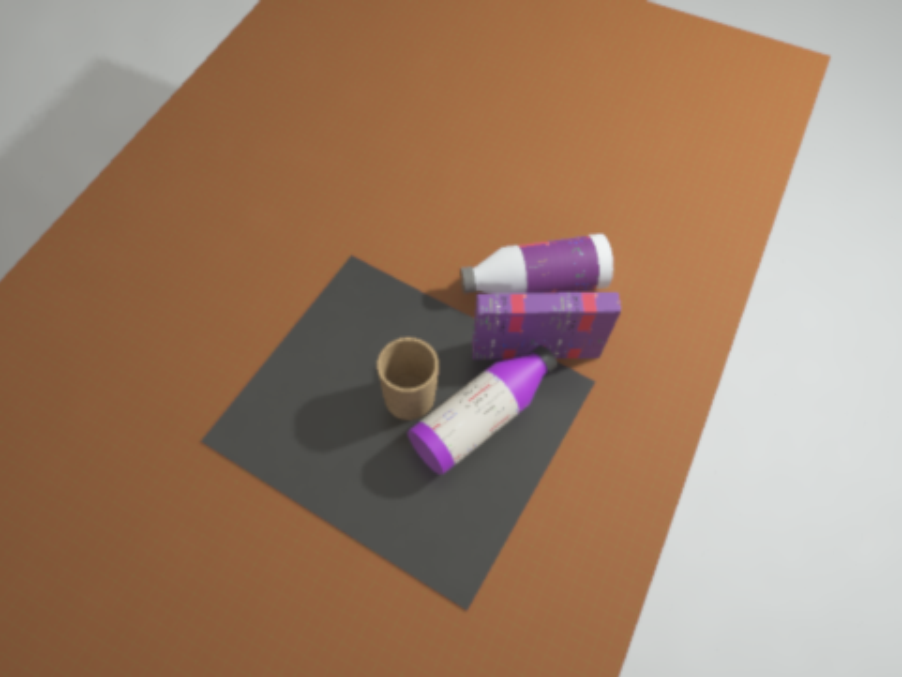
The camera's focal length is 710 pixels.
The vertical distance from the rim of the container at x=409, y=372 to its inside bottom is 0.077 m.
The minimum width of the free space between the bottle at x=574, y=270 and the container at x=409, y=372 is 0.105 m.
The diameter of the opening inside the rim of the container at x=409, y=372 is 0.055 m.
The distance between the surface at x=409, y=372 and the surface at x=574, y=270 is 0.217 m.
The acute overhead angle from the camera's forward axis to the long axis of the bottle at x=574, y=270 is 76 deg.
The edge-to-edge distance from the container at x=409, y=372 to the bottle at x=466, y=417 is 0.012 m.
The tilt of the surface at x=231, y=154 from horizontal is 0 deg.
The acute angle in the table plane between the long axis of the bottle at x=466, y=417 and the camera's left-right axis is 41 deg.
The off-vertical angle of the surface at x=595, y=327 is 0 deg.
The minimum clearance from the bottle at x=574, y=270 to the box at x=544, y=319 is 0.041 m.
